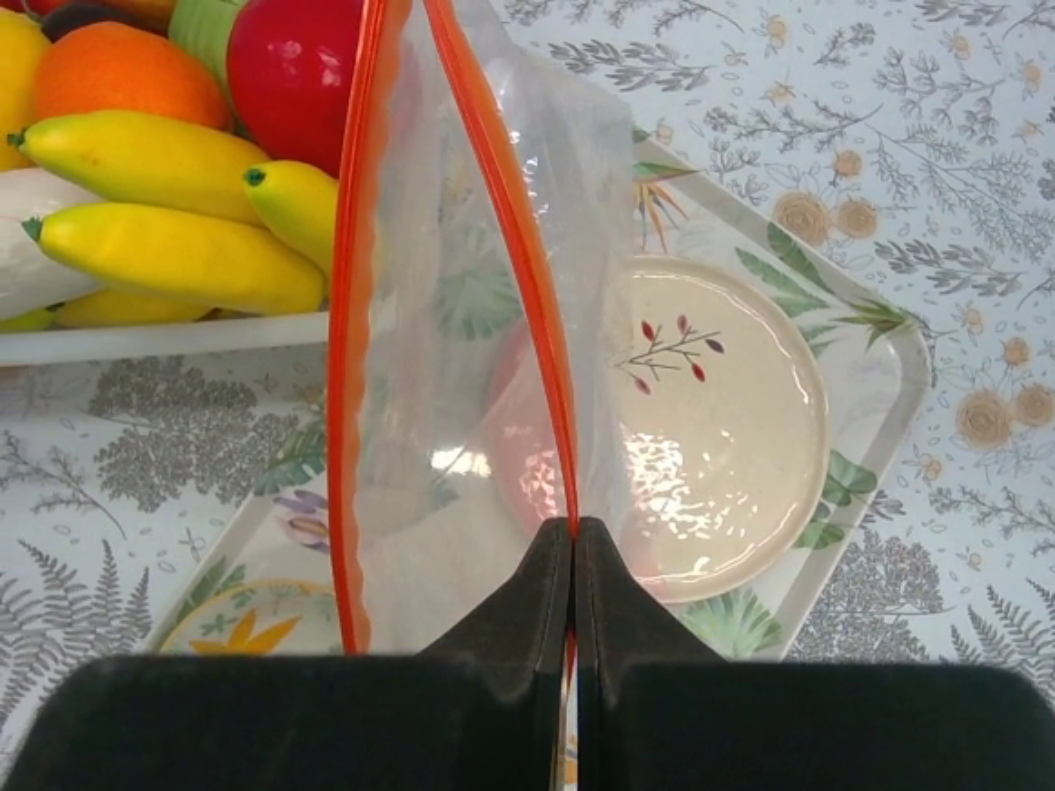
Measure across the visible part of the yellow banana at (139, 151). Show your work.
Actual size ≈ 3.2 cm
Opposite edges: (131, 201), (146, 116)
Apparent size = √((146 - 131)² + (201 - 116)²) = 86 px
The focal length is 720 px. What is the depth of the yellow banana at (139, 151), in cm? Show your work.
Distance from the camera = focal length × actual size / apparent size = 720 × 3.2 / 86 = 26.8 cm
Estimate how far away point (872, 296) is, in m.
0.456
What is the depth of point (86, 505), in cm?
39.5
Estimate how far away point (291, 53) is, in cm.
27.5
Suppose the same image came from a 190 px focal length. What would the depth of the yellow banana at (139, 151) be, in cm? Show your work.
Distance from the camera = focal length × actual size / apparent size = 190 × 3.2 / 86 = 7.1 cm
